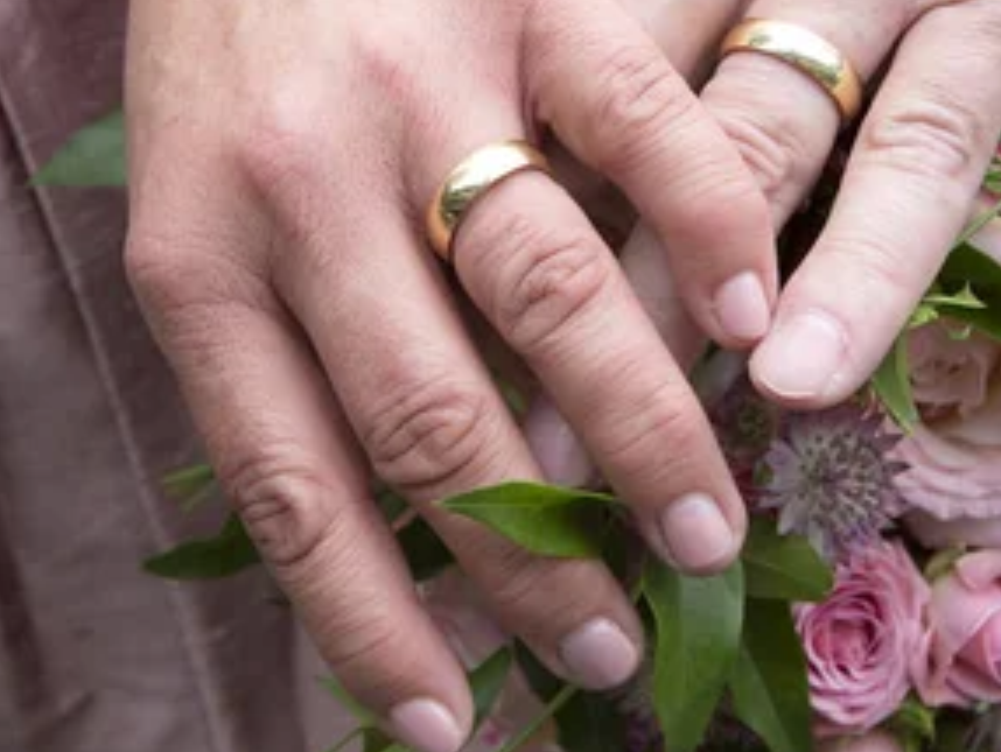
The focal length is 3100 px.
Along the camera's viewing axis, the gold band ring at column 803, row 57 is 50 cm out.
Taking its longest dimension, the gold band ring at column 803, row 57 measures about 2 cm.
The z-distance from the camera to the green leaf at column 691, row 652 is 49 cm.
